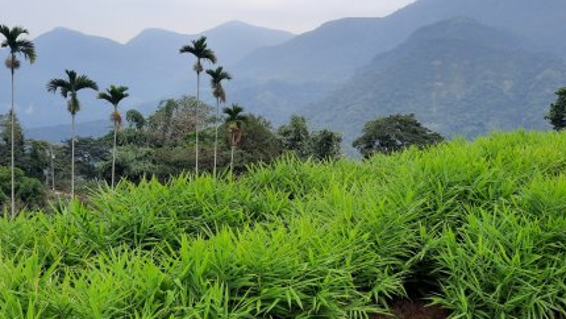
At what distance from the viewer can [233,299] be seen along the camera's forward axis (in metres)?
2.40

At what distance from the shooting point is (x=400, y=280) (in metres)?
2.99

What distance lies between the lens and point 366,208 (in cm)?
331

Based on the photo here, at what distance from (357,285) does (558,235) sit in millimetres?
1228

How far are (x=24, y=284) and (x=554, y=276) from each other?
8.85 feet

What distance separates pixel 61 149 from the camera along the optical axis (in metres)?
48.8

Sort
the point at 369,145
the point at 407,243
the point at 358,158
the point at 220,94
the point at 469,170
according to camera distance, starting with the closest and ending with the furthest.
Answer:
the point at 407,243, the point at 469,170, the point at 358,158, the point at 220,94, the point at 369,145

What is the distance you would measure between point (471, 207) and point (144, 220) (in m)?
2.24

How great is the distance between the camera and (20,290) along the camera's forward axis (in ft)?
7.40

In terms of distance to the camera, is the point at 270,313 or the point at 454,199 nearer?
the point at 270,313

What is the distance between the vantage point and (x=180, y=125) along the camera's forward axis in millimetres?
38401

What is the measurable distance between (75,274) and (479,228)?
2.34m

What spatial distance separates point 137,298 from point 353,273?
4.03 ft

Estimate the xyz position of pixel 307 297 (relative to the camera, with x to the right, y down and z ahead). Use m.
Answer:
(0.12, 0.66, 2.49)

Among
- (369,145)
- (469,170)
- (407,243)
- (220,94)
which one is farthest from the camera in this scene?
(369,145)

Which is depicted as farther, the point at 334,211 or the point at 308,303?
the point at 334,211

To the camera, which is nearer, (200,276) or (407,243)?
(200,276)

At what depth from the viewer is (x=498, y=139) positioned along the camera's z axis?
19.6 ft

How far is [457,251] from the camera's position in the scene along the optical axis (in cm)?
290

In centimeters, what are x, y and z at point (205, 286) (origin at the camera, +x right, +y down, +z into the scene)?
(-35, 58, 235)

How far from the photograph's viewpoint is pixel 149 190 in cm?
394

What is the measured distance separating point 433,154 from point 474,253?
1.78 metres

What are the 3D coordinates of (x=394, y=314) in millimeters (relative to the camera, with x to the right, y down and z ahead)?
(674, 935, 3107)
